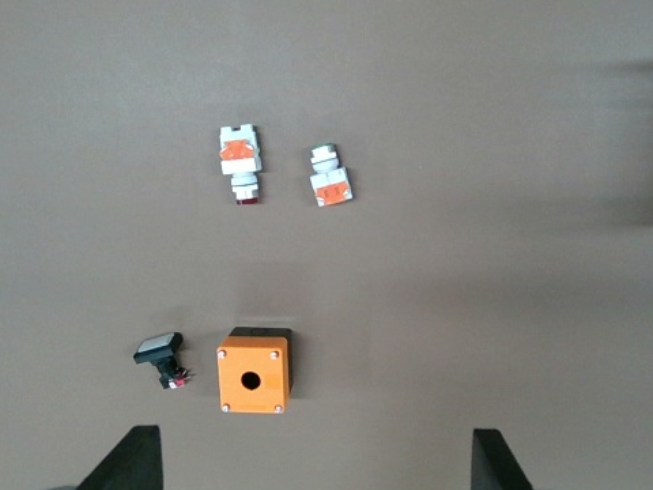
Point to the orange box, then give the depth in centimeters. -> (253, 376), 58.6cm
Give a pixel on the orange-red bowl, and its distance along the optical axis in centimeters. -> No orange-red bowl in view.
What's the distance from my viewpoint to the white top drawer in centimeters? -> No white top drawer in view.
